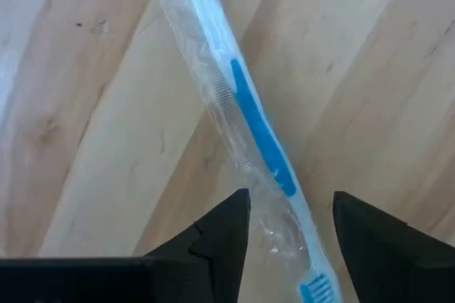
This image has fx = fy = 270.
which direction should the robot hand go, and how much, to face the wrapped blue toothbrush located at 248,126 straight on
Answer: left by 0.018 meters; up by 0.026 meters
How far forward until the jaws are level with the wrapped blue toothbrush located at 248,126?
Answer: roughly 0.019 meters
